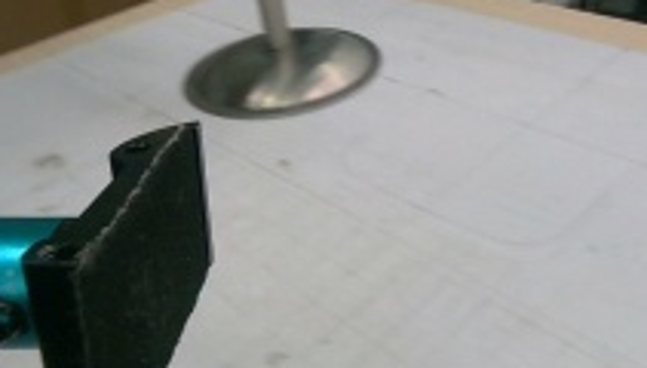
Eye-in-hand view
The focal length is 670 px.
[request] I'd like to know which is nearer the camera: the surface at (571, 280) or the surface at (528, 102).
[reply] the surface at (571, 280)
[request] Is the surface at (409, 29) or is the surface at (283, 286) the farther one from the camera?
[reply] the surface at (409, 29)
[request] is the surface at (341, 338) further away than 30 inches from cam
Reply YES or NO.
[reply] NO
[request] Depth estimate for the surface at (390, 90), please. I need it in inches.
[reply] 17.9 inches
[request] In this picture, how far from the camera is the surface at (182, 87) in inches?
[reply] 19.8 inches
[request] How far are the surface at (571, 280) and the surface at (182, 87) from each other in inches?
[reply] 12.8 inches
